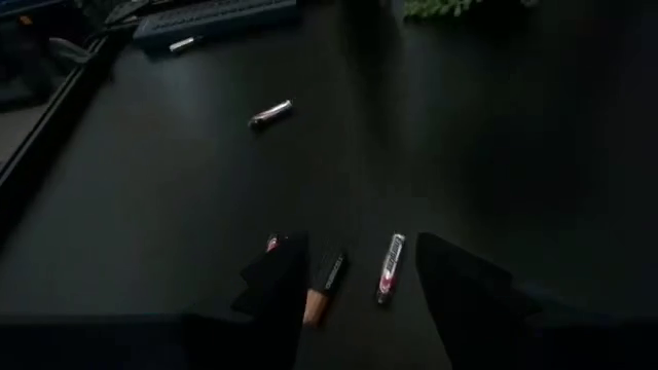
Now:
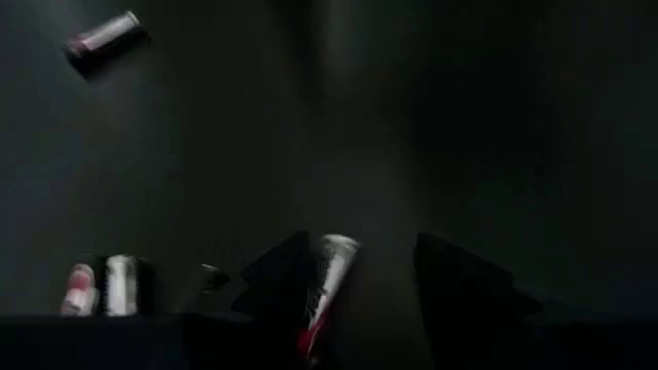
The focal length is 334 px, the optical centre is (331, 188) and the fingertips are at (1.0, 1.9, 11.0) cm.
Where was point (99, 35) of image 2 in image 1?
[269, 113]
